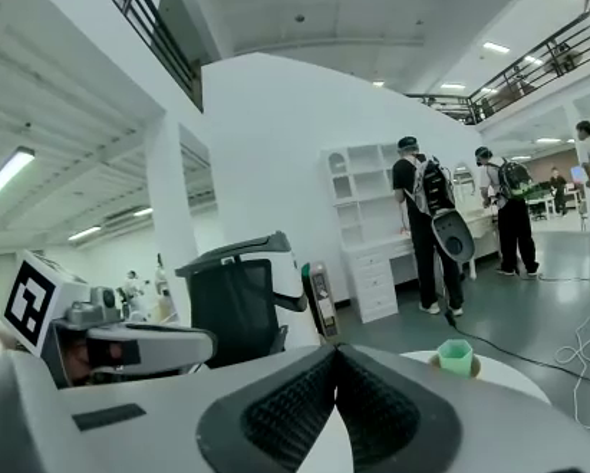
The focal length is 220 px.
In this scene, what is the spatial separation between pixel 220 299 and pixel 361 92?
111.48 inches

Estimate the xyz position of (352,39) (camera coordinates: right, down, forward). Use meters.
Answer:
(1.198, -4.940, 4.175)

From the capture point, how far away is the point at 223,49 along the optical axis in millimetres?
3683

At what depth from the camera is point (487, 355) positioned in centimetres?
95.8

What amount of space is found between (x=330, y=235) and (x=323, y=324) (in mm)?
1012

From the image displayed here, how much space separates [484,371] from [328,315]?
5.434 feet

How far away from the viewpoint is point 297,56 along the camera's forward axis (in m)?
4.743

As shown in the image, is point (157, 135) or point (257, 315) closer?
point (257, 315)

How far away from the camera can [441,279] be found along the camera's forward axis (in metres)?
2.005

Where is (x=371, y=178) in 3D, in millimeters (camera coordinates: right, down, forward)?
(865, -672, 2350)

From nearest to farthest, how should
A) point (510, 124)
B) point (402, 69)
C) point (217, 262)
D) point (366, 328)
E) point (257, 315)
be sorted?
point (257, 315) < point (217, 262) < point (366, 328) < point (510, 124) < point (402, 69)

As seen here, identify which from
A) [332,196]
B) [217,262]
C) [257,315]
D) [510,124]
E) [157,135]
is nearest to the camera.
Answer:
[257,315]

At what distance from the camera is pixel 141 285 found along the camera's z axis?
15.339ft

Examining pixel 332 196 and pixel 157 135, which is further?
pixel 332 196

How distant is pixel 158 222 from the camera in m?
1.657

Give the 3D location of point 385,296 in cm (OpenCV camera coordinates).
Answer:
(88.1, 60.8, 197.7)

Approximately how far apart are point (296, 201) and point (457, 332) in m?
2.056

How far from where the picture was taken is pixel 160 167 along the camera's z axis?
1.650 metres

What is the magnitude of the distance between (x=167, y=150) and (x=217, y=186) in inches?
34.91

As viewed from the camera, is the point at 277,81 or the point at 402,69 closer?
the point at 277,81

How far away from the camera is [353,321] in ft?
6.934

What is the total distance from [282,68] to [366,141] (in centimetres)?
148.4

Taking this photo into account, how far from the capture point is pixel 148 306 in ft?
15.274
